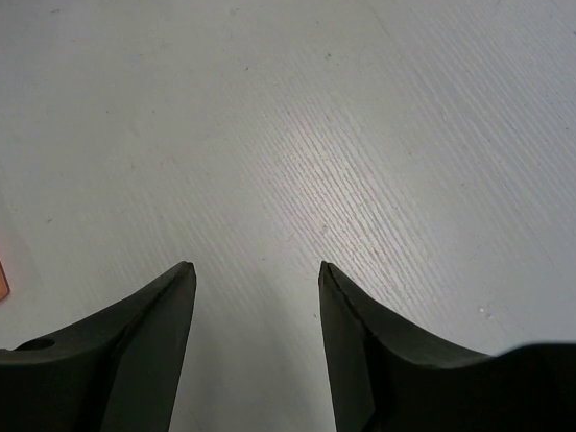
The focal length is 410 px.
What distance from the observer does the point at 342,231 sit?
0.247m

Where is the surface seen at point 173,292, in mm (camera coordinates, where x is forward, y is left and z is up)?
(117, 33, -22)

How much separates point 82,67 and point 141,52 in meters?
0.040

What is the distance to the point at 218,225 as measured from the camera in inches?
9.77

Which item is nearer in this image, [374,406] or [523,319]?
[374,406]

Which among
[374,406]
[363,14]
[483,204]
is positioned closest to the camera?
[374,406]

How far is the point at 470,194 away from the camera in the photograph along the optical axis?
251mm

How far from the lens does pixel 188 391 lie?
232 millimetres

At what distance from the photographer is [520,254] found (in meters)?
0.244

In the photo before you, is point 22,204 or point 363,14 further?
point 363,14

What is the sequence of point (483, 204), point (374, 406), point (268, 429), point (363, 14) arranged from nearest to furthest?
point (374, 406), point (268, 429), point (483, 204), point (363, 14)

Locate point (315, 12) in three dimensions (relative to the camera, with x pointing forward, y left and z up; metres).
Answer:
(0.272, -0.018, 0.134)

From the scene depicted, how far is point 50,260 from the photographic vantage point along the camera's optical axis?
0.804 feet

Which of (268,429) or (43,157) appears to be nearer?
(268,429)

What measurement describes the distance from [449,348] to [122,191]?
224 millimetres

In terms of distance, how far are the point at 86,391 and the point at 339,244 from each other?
0.638 ft

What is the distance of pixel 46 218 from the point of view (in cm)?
24.9

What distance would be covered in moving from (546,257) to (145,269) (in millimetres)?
239

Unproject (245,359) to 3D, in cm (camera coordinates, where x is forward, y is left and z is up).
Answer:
(23.5, 2.5, -8.4)

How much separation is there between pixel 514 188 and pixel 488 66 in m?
0.080

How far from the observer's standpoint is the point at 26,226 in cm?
24.9

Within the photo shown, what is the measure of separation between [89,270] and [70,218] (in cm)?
3.5

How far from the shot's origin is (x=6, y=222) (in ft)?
0.817
